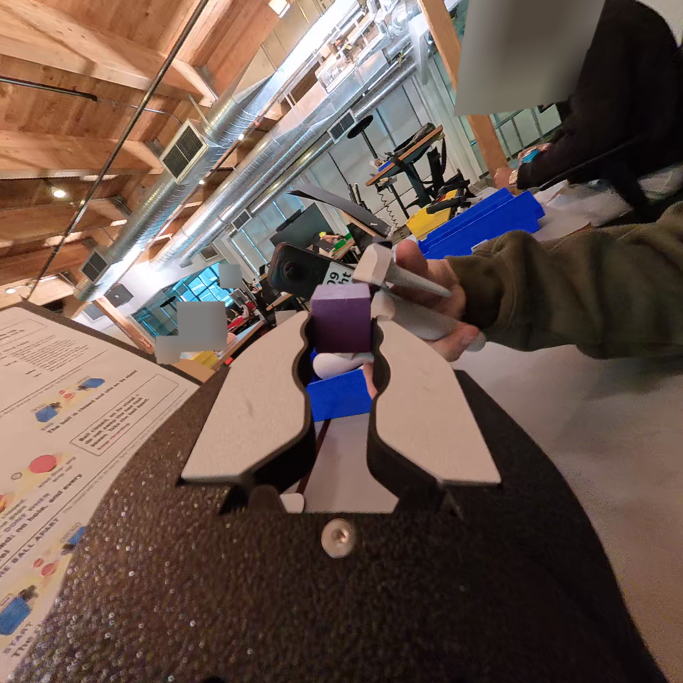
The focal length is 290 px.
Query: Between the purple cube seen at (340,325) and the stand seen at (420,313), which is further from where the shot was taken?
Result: stand
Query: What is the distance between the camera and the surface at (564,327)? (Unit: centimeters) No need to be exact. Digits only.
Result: 26
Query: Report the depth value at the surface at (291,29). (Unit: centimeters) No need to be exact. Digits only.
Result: 278
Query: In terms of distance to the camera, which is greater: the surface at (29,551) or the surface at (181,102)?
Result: surface at (181,102)
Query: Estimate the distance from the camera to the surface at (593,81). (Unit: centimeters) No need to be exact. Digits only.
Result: 78
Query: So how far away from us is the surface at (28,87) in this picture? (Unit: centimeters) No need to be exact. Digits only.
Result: 249
